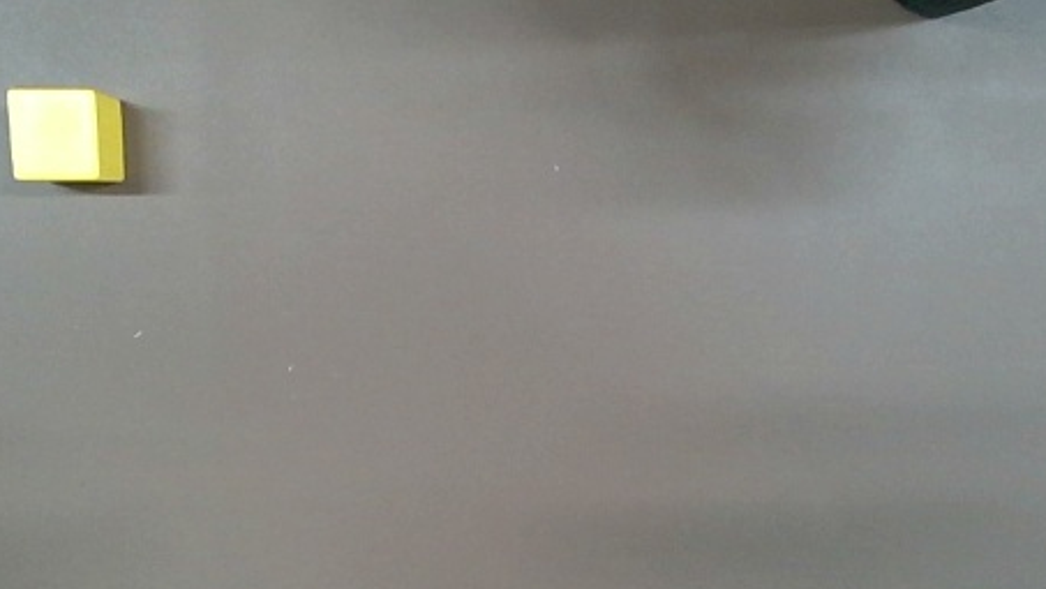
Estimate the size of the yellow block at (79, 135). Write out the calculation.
Actual size ≈ 5.9 cm
Edge pixels: (10, 135), (121, 135)
Apparent size = 121 − 10 = 111 px
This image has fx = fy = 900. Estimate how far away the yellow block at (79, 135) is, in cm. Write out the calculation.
Depth = focal length × actual size / apparent size = 900 × 5.9 / 111 = 47.8 cm
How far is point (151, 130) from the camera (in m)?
0.546
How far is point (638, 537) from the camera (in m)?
0.598
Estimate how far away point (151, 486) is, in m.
0.585
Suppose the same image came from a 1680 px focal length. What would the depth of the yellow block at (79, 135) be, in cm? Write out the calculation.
Depth = focal length × actual size / apparent size = 1680 × 5.9 / 111 = 89.3 cm
